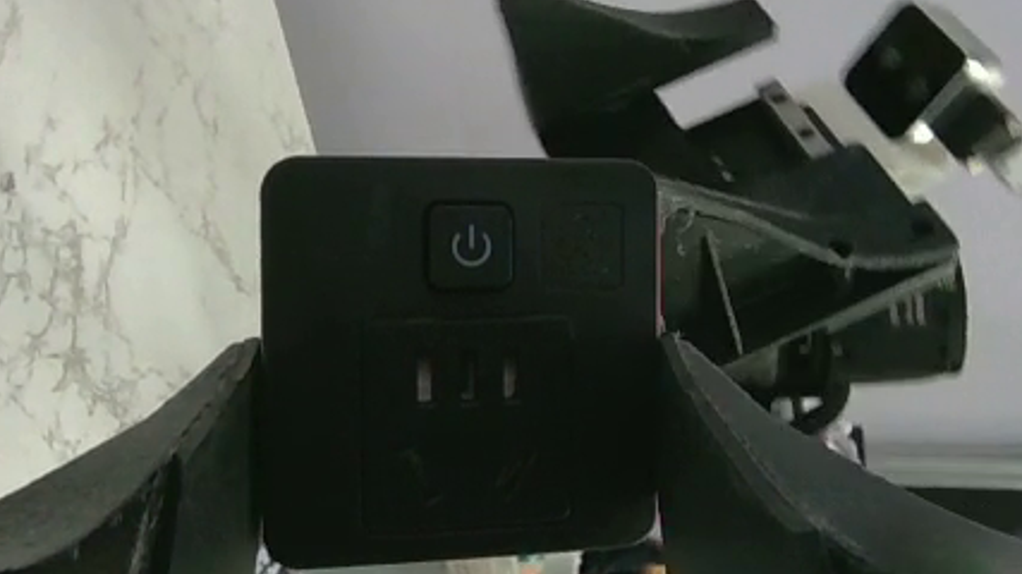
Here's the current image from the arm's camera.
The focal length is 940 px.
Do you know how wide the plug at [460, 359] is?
5.5 cm
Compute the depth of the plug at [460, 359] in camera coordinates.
13.0 cm
